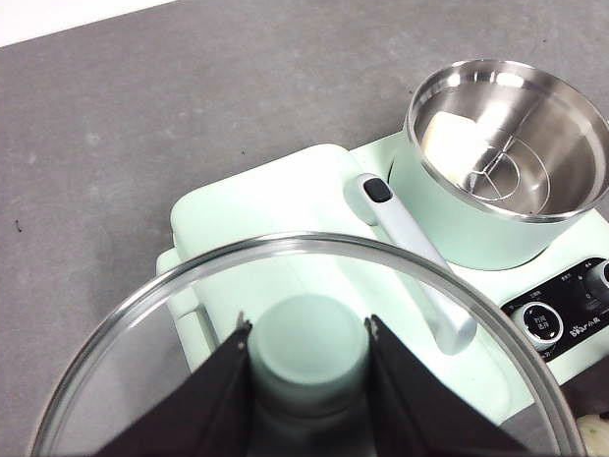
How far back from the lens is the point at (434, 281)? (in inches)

about 6.8 in

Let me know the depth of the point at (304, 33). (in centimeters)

about 60.2 cm

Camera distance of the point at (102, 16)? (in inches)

about 23.5 in

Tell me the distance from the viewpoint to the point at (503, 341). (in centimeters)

about 15.7 cm

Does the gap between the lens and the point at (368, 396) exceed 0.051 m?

yes

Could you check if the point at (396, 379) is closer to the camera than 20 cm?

yes

